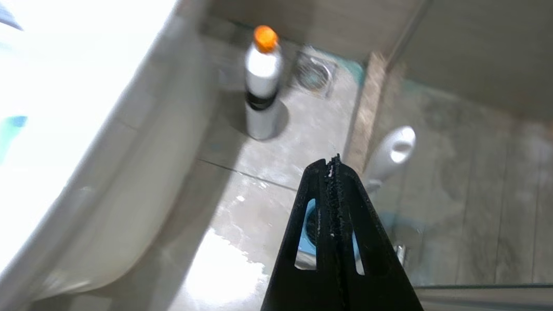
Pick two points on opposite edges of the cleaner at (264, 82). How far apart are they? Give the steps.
Actual span ≈ 5.3 cm
Endpoints: (246, 82), (278, 82)
Apparent span = 278 - 246 = 32 px
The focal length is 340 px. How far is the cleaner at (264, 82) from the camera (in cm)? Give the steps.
Depth = focal length · actual span / apparent span = 340 · 5.3 / 32 = 56.3 cm
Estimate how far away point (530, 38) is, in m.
0.607
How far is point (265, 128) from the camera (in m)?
0.679
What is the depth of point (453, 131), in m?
0.786
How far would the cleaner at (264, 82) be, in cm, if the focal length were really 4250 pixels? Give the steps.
Depth = focal length · actual span / apparent span = 4250 · 5.3 / 32 = 703.9 cm
